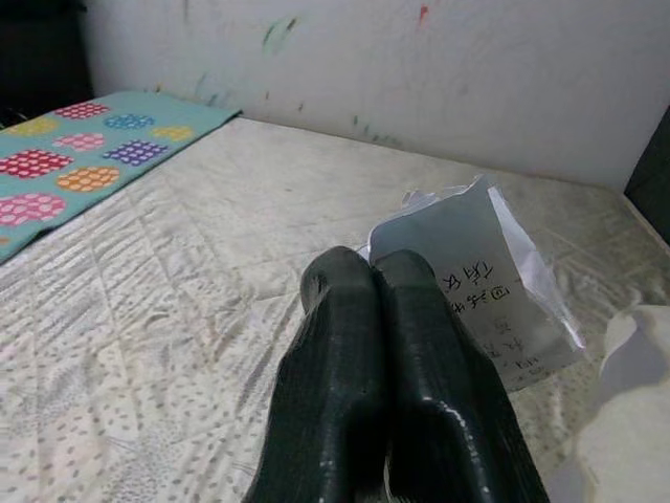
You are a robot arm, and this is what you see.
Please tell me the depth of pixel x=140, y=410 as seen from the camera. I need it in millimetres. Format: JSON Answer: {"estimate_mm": 500}
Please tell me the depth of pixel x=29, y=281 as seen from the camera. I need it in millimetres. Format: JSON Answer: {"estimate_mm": 655}
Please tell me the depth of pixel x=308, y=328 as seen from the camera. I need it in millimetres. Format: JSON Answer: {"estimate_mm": 70}
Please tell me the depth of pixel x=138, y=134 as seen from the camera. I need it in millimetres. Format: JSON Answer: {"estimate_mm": 1142}
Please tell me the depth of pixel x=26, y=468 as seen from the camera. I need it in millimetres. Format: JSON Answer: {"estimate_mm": 435}
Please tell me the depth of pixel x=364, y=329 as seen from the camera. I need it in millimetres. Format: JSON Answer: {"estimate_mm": 66}
